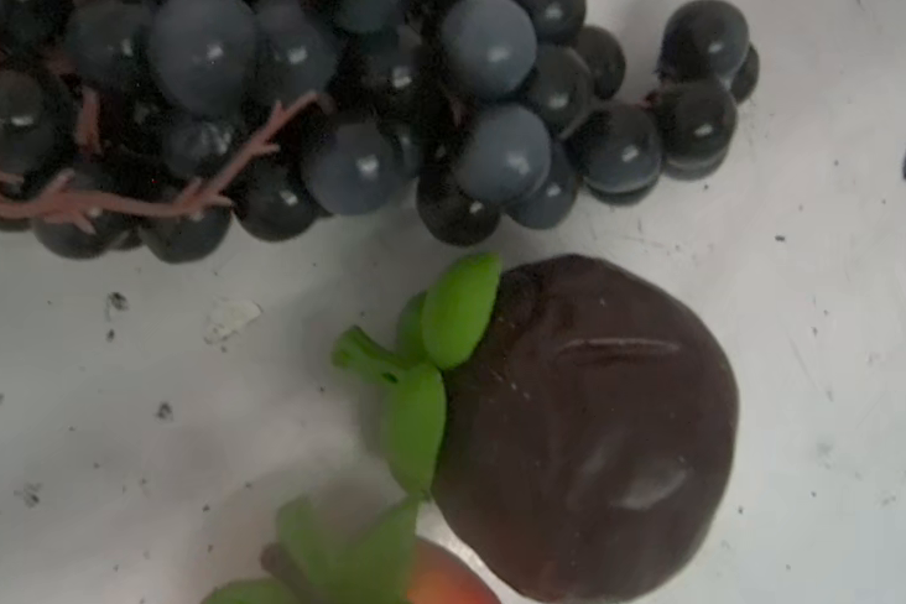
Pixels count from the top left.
Within the frame, could more equal-width items be lined up side by side to the left of the dark brown-purple fruit at [593, 432] than to its right?
A: no
B: yes
Answer:
B
Which direction of camera yaw, left or right, would bring the dark brown-purple fruit at [593, 432] closer to the middle of the image?
A: left
B: right
Answer:
B
